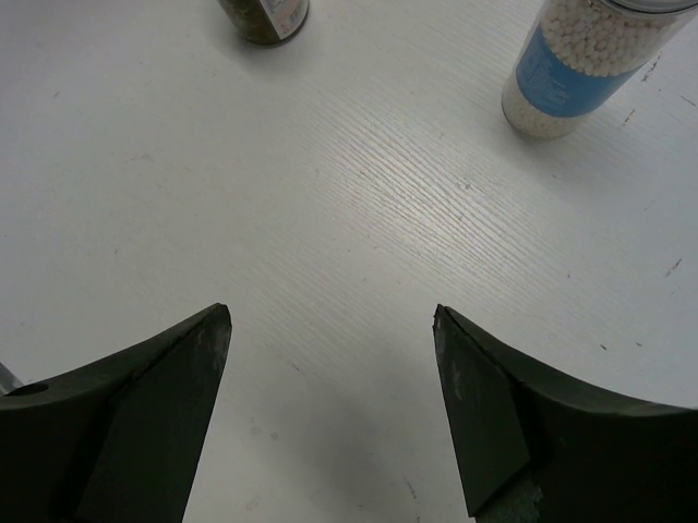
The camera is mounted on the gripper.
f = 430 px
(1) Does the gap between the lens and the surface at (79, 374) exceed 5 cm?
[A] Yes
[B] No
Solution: [A]
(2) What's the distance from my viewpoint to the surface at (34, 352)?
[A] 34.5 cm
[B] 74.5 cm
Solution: [A]
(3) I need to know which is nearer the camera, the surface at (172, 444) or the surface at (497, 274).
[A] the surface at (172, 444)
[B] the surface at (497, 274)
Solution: [A]
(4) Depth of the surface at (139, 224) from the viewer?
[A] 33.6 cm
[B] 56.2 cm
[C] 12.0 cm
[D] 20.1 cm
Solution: [A]
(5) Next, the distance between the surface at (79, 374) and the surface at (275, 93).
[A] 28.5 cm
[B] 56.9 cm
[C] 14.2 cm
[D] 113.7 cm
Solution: [A]
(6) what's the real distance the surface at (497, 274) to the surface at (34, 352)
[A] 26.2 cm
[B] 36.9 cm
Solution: [B]
